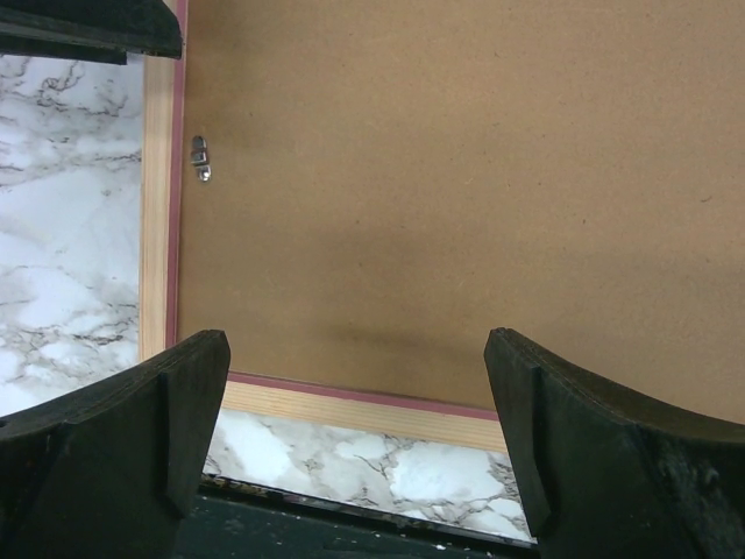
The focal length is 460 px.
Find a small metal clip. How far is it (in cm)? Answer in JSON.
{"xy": [200, 157], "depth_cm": 22.0}
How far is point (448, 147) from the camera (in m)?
0.205
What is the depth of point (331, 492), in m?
0.250
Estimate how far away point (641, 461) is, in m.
0.064
